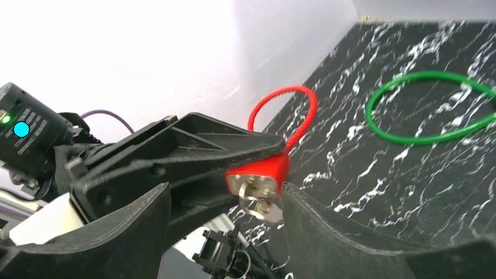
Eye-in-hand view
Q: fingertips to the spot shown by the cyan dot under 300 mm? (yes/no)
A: yes
